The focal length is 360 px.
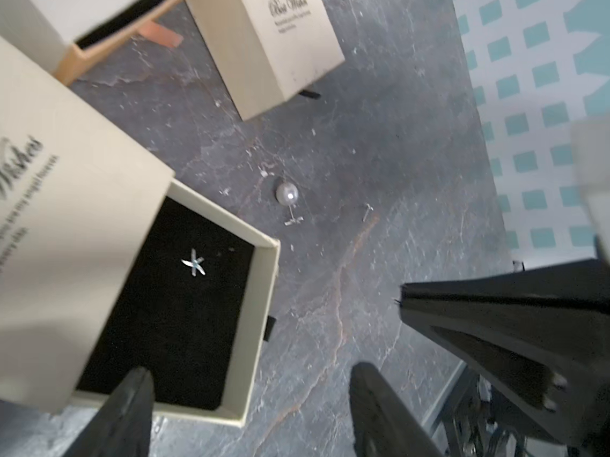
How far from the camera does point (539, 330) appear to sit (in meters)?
0.16

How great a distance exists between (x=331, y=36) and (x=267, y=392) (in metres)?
0.20

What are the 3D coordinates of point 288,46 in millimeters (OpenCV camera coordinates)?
(-10, -95, 191)

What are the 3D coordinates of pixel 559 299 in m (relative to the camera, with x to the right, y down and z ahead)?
(0.099, 0.025, 0.166)

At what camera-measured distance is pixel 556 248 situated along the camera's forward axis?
655mm

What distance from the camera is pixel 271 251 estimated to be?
0.602 feet

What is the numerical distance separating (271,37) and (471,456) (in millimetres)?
388

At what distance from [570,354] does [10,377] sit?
182mm

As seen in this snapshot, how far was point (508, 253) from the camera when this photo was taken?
639mm

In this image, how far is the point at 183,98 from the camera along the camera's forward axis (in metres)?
0.17

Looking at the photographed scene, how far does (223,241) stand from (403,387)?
0.22 metres

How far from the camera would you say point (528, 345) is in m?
0.16

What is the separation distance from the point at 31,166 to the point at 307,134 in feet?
0.62

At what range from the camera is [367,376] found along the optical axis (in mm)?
94

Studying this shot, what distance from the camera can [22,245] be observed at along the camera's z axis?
0.09m

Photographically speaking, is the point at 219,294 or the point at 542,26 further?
the point at 542,26

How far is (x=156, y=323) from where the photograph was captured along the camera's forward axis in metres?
0.14

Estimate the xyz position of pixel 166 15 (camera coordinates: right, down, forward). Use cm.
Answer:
(-7.3, -10.5, 16.9)

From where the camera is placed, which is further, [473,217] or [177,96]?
[473,217]

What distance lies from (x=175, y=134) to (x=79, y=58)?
0.07 m

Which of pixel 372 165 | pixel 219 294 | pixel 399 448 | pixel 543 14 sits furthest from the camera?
pixel 543 14

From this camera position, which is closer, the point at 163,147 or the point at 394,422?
the point at 394,422

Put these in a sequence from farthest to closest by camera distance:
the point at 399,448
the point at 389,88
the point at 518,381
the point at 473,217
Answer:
the point at 473,217, the point at 389,88, the point at 518,381, the point at 399,448
